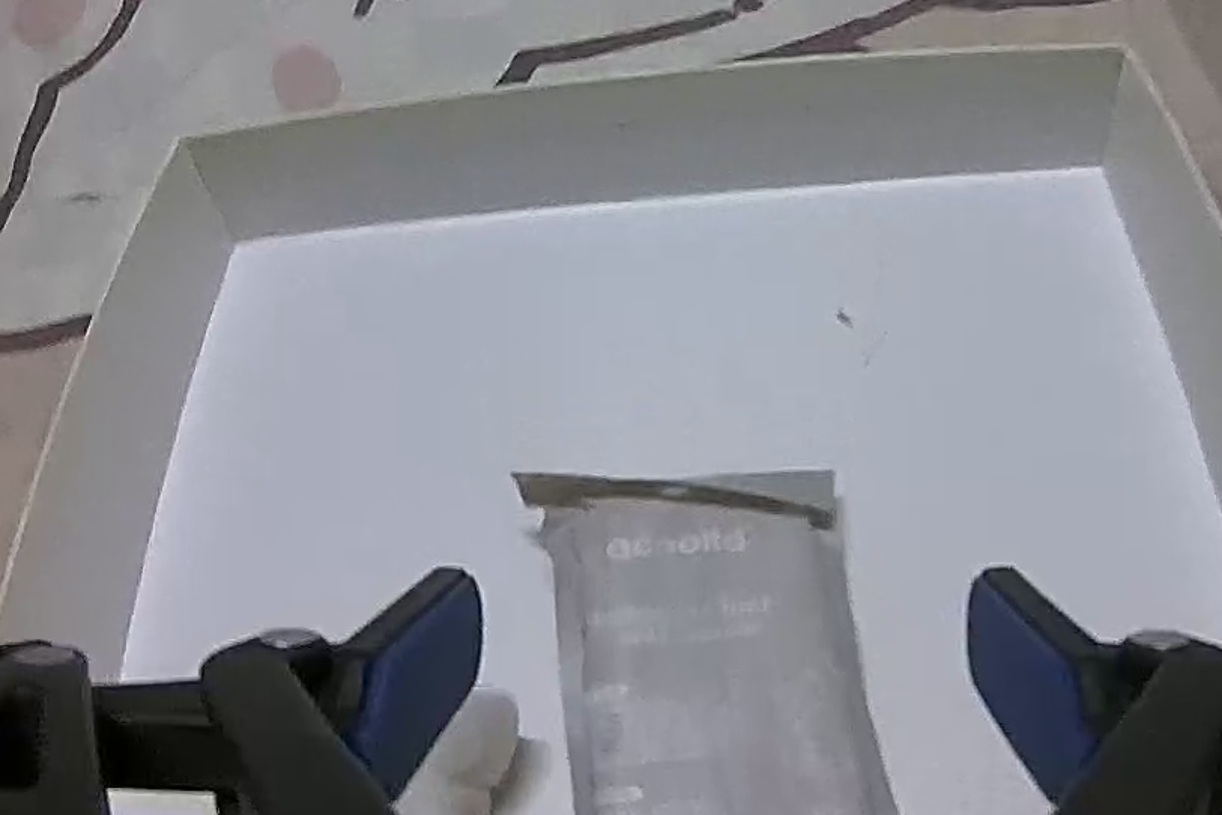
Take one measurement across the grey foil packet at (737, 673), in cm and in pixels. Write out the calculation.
Actual span ≈ 6.9 cm
Endpoints: (562, 702), (860, 654)
Apparent span = √((860 - 562)² + (702 - 654)²) = 302 px
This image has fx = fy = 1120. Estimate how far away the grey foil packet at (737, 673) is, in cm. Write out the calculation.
Distance from the camera = focal length · actual span / apparent span = 1120 · 6.9 / 302 = 25.6 cm
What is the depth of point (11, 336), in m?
0.349
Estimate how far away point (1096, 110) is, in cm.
34.4
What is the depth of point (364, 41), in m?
0.439
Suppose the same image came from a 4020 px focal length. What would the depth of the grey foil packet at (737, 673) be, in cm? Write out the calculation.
Distance from the camera = focal length · actual span / apparent span = 4020 · 6.9 / 302 = 91.8 cm
